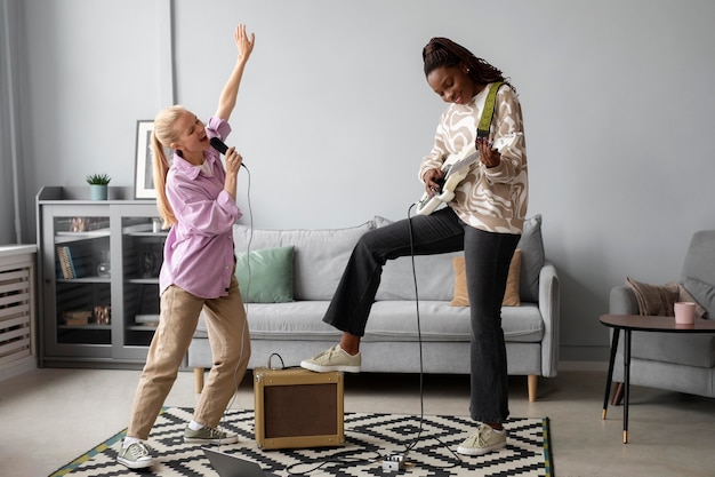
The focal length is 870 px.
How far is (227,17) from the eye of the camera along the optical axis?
539cm

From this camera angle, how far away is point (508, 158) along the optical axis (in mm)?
3176

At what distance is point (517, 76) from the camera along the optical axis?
5.08 meters

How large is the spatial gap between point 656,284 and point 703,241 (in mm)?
496

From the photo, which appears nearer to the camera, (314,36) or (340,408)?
(340,408)

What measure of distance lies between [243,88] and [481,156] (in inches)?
104

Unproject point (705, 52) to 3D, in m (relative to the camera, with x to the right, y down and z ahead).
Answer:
(1.96, -1.05, 4.91)

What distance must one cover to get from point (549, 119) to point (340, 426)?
7.91 feet

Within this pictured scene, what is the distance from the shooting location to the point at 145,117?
5.55 meters

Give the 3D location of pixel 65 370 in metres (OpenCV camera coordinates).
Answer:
(-1.77, 0.80, 5.28)

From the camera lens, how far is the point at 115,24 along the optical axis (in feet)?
18.2

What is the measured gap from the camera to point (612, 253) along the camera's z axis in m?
5.07

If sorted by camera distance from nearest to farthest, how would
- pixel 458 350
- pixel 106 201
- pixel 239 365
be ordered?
pixel 239 365 < pixel 458 350 < pixel 106 201

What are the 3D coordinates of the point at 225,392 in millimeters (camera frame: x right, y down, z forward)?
(-540, 631, 3568)

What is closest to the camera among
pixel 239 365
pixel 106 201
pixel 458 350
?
pixel 239 365

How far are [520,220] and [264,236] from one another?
2.17 metres

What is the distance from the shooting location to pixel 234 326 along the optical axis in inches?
138

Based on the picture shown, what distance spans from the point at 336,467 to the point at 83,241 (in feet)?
8.72

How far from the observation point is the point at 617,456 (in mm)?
3436

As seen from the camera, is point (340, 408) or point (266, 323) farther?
point (266, 323)

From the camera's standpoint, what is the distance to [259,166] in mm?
5422

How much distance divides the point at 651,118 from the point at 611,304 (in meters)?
1.31

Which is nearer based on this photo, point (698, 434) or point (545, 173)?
point (698, 434)
